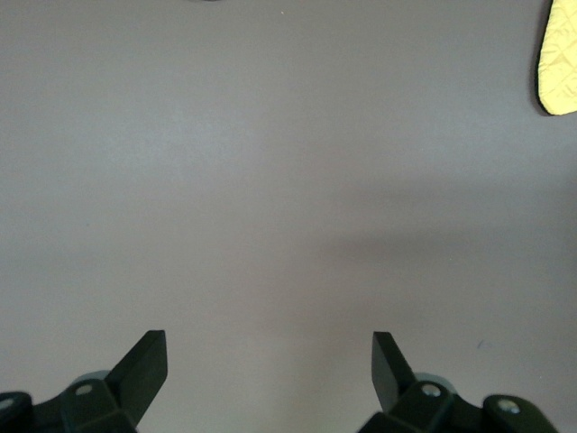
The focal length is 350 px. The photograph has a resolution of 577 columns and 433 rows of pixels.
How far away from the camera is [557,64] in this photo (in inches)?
21.95

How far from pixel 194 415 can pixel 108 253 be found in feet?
1.155

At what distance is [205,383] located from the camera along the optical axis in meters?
0.664

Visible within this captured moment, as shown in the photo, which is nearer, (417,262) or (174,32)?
(174,32)

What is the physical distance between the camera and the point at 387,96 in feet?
1.899

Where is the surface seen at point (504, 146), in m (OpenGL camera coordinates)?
(0.364, 0.126, -0.593)

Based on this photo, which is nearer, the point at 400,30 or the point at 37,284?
the point at 400,30

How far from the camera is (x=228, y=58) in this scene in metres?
0.570

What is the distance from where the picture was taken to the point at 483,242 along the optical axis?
619 mm

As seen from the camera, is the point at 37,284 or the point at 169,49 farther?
the point at 37,284

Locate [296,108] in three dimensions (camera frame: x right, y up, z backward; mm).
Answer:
(8, 186, -582)

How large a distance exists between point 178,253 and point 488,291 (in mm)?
565

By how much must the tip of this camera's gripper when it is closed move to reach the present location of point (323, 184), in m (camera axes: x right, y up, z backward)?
(0.065, 0.124, -0.437)

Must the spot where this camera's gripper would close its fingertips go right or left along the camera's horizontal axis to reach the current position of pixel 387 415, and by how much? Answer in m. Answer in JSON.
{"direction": "right", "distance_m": 0.035}

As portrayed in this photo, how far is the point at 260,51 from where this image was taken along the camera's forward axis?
0.568 meters

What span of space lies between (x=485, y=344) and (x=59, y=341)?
0.801m

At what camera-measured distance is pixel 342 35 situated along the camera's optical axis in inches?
22.21

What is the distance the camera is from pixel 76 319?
64.4 centimetres

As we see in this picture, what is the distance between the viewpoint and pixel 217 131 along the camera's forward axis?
588 millimetres

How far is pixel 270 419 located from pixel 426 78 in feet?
2.238

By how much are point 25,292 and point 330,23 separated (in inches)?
28.20

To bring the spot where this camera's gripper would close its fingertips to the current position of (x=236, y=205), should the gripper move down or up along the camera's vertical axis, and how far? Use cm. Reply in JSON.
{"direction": "up", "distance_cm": 8.9}

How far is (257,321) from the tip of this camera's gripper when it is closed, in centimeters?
49.7

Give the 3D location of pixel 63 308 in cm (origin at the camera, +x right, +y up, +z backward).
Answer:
(-42.1, -16.2, -64.0)

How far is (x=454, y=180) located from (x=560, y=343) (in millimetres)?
375
